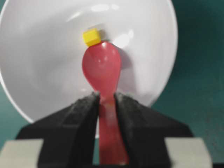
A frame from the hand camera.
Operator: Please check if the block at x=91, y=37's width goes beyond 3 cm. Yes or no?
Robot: no
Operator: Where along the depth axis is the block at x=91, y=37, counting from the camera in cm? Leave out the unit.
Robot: 22.0
